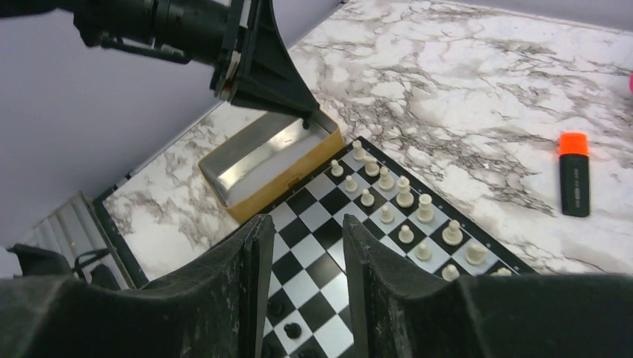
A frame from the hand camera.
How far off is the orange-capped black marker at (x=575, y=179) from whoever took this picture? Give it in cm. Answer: approximately 34.7 centimeters
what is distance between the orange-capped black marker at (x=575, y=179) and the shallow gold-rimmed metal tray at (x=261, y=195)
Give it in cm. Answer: approximately 35.9 centimeters
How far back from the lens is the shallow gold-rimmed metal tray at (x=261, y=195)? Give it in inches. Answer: approximately 16.5 inches
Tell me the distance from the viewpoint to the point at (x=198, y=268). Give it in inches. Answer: approximately 3.4 inches
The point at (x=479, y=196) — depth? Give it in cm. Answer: approximately 38.0 centimeters
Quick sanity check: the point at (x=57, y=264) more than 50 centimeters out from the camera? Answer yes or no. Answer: no
